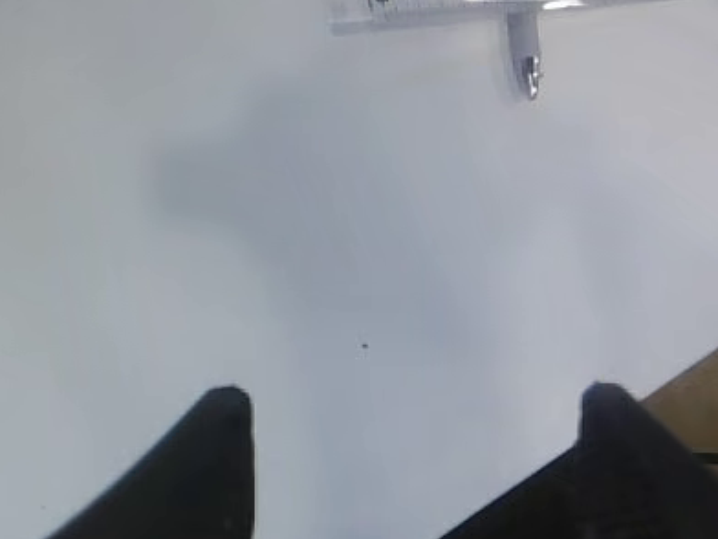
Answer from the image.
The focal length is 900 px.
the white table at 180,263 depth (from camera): 12.3 in
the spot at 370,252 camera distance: 13.0 in
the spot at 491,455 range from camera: 12.9 in
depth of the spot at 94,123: 12.4 in
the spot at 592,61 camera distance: 14.5 in
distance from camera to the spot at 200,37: 13.0 in
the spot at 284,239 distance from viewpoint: 12.7 in
